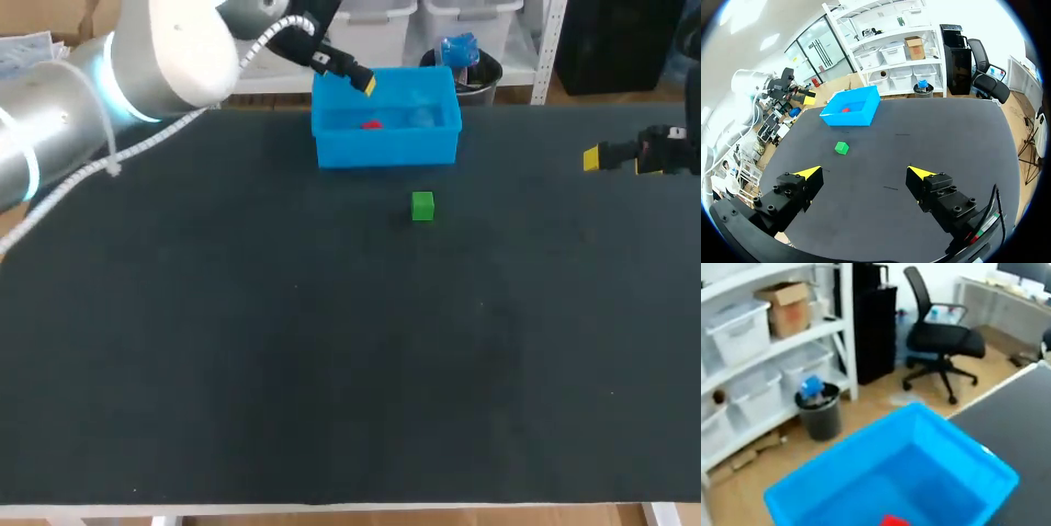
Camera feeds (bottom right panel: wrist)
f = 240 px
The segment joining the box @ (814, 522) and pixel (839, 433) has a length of 116 centimeters.
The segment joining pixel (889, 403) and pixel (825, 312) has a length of 74 centimeters.
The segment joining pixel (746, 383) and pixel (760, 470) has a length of 50 centimeters.
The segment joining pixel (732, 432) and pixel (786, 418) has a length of 34 centimeters.
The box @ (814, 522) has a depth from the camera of 25 centimeters.
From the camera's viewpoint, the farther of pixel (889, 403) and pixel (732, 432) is pixel (889, 403).
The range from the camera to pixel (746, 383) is 125 centimeters.
